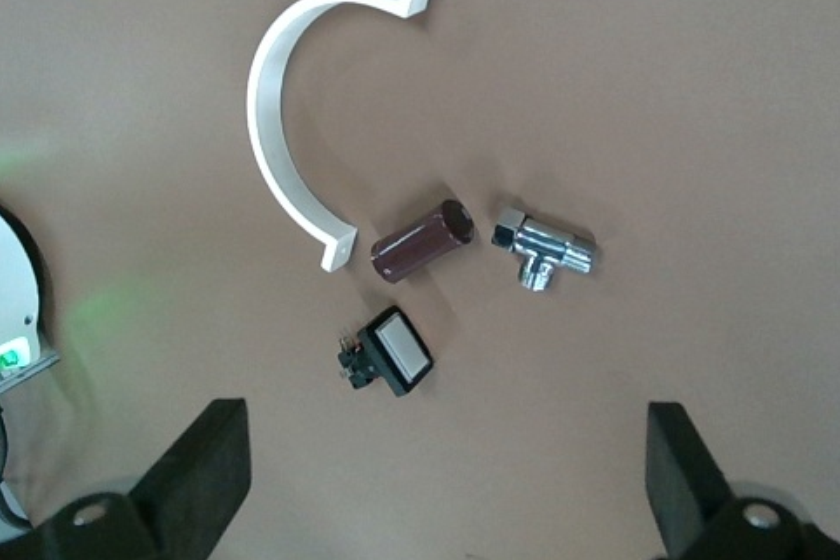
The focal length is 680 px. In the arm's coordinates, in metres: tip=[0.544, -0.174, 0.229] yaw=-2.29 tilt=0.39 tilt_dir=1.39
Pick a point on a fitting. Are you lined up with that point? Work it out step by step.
Fitting: pixel (544, 246)
Where the gripper would land: (609, 181)
Offset right in the image: about -0.034 m
Offset up in the image: about -0.036 m
Image right, in the arm's axes = (cos(yaw), sin(yaw)) = (cos(-2.29), sin(-2.29)) = (-0.659, -0.752)
Image up, in the arm's axes = (-sin(yaw), cos(yaw)) = (0.752, -0.659)
Move = offset right * image right + offset up * image up = -0.034 * (-0.659, -0.752) + (-0.036) * (0.752, -0.659) = (-0.005, 0.049) m
Target = tip + move = (0.544, -0.174) + (-0.005, 0.049) = (0.539, -0.125) m
Distance to move = sqrt((-0.005)^2 + 0.049^2) = 0.049 m
Lined up (within 0.02 m)? 0.049 >= 0.02, so no
